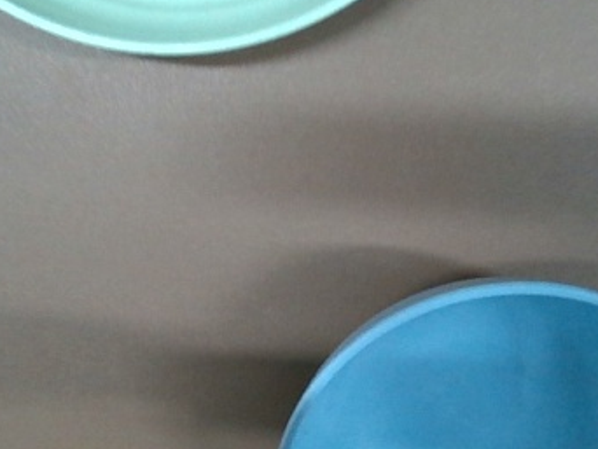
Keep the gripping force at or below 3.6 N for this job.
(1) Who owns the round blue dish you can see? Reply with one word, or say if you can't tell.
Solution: Unknown
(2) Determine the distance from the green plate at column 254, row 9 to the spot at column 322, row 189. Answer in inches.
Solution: 2.4 inches
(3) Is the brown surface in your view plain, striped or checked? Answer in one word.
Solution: Plain
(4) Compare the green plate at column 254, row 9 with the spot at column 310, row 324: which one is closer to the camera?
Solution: The green plate at column 254, row 9
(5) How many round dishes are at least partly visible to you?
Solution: Two dishes
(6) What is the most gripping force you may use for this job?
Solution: The most gripping force I may use is 3.6 N.
